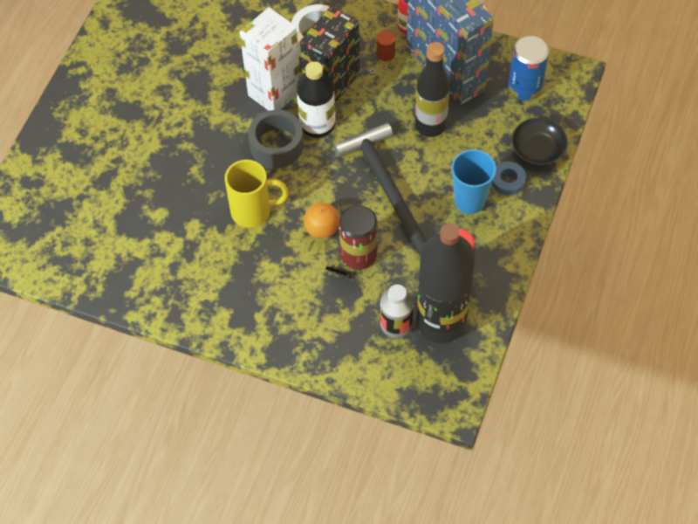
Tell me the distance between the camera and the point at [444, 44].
Approximately 2.55 m
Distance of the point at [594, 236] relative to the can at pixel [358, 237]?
Approximately 1.27 m
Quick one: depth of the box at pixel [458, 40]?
Approximately 2.49 m
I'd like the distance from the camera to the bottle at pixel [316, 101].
Approximately 2.51 m
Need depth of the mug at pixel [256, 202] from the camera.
Approximately 2.45 m
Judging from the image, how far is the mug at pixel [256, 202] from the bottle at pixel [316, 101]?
Approximately 0.22 m
